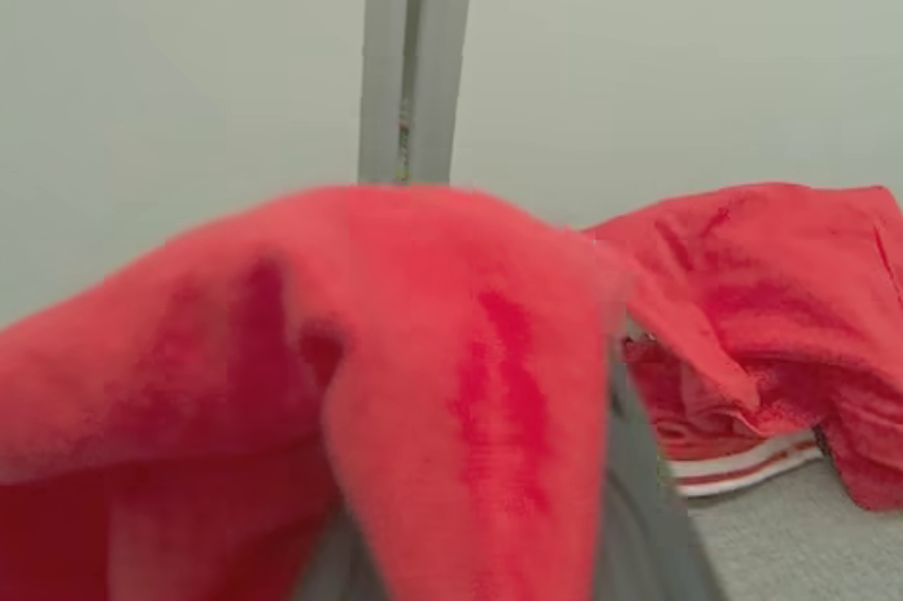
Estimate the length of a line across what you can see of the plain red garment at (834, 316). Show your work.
Actual span: about 11.6 cm
Endpoints: (834, 191), (834, 463)
Span in pixels = 463 - 191 = 272 px
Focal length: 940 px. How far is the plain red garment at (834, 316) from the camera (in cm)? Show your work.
Depth = focal length * actual span / span in pixels = 940 * 11.6 / 272 = 40.1 cm
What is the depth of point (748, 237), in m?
0.393
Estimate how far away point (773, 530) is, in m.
0.353
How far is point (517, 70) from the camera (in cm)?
77.0
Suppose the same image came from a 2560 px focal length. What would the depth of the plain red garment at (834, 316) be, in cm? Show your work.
Depth = focal length * actual span / span in pixels = 2560 * 11.6 / 272 = 109.2 cm
